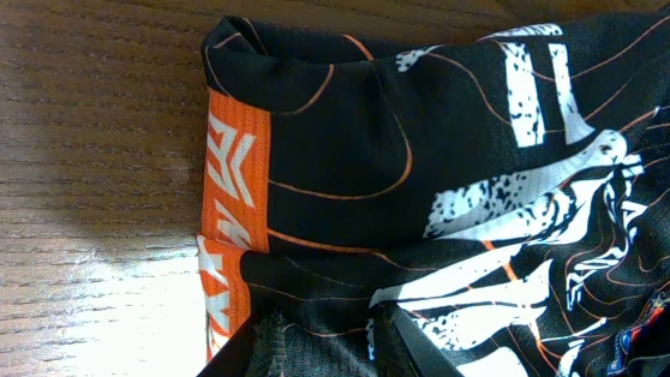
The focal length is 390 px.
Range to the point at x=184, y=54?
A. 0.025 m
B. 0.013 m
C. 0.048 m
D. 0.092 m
D
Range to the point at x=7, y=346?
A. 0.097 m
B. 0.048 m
A
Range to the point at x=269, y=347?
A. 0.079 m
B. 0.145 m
A
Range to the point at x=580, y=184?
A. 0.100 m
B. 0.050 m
A
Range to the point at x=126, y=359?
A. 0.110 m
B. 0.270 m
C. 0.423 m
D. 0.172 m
A
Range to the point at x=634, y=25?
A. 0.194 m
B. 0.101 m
B
